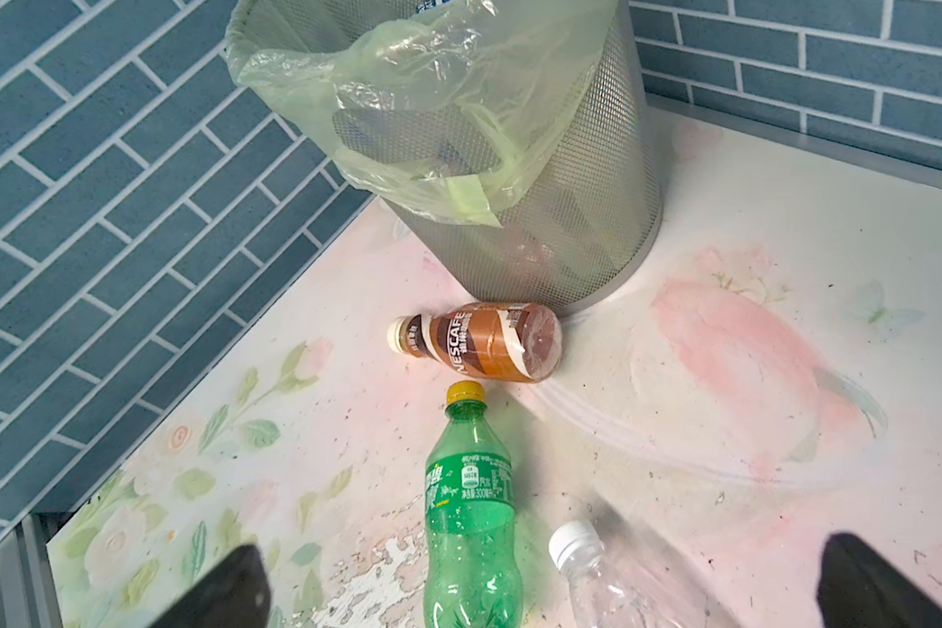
Assuming the green bottle at (475, 582) does not move, does the gripper need to slide leftward to line up with it?
=> yes
Is the brown-labelled bottle at (498, 341) more than 0.2 m from the gripper's fingertips in a straight line?
=> yes
Picture-wise, does getting the brown-labelled bottle at (498, 341) to the green bottle at (475, 582) require moving it down or up?
=> down
